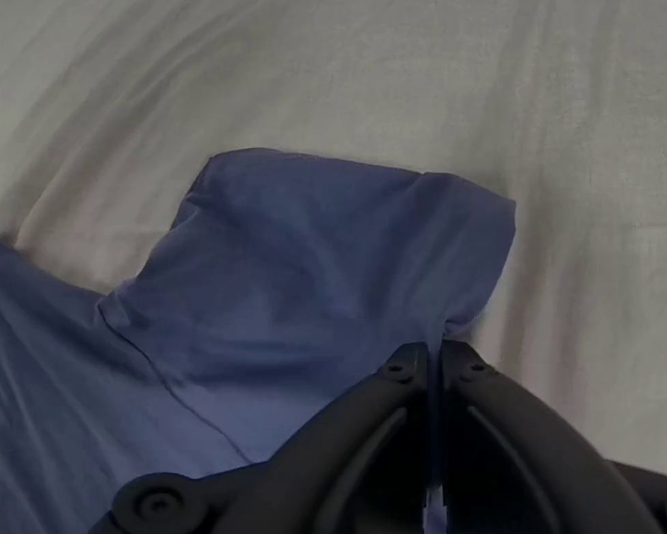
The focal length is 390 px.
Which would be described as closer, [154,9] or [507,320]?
[507,320]

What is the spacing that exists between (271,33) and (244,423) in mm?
246

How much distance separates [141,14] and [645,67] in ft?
1.43

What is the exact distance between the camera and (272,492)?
0.06 meters

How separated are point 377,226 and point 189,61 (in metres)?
0.20

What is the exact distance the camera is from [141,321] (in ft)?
0.62

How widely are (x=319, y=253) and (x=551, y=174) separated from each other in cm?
12.3

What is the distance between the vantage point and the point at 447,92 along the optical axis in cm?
20.0

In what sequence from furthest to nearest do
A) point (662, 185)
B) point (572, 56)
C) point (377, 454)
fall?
point (572, 56)
point (662, 185)
point (377, 454)

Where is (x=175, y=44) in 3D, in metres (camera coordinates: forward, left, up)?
(0.265, 0.137, 0.165)

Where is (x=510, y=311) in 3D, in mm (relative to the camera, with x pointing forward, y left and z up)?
(159, -76, -22)

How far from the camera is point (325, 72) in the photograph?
0.728ft

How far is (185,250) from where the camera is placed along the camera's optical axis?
19.8cm

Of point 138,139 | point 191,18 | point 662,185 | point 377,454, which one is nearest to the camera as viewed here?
point 377,454

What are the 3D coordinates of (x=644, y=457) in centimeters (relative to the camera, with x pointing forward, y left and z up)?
(12.4, -12.8, -9.5)

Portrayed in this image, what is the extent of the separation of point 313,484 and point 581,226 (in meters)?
0.17

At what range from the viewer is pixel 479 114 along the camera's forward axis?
0.19m

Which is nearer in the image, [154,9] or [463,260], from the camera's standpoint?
[463,260]

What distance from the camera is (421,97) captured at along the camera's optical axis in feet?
0.66

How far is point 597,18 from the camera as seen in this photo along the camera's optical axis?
0.641 feet

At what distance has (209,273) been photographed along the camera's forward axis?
0.19 meters

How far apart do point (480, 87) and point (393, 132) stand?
6.1 centimetres
